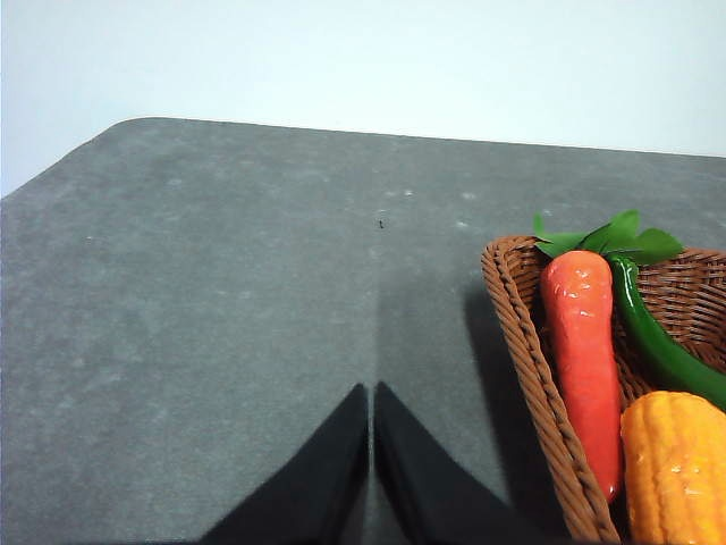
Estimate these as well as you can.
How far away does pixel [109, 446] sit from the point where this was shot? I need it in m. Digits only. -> 0.255
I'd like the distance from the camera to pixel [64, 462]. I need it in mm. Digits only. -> 245
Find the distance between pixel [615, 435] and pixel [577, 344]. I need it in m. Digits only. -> 0.053
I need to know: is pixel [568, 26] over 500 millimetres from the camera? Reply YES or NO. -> YES
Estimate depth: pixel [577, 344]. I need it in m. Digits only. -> 0.273
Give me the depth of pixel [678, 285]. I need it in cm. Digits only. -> 34.5
